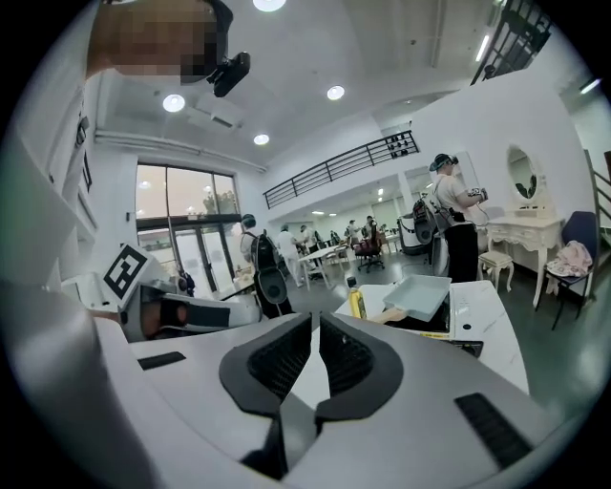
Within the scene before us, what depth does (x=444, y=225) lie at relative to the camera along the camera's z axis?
41.02 inches

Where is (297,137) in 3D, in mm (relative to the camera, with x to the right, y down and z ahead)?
(-492, -3941, 4636)

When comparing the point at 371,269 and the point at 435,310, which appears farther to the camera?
the point at 371,269

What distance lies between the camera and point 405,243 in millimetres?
3487

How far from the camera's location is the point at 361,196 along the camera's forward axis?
509.6cm

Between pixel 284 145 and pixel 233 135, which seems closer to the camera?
pixel 233 135

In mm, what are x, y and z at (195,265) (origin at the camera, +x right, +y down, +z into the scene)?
(-3341, 630, 3507)

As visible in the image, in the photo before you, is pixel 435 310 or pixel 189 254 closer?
pixel 435 310

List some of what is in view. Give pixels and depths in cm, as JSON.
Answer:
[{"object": "small pan", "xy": [421, 294], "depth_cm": 41.3}]

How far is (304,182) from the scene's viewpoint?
513.0cm

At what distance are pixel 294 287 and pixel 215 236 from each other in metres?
3.040

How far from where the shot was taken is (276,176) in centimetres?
553.9

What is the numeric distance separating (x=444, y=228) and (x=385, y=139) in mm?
4452

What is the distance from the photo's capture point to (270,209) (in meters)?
5.897

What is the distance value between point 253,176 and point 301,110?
3157mm

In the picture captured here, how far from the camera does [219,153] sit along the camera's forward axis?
154.33 inches

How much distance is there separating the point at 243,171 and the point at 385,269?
5.976m

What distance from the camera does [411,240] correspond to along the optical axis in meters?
3.233
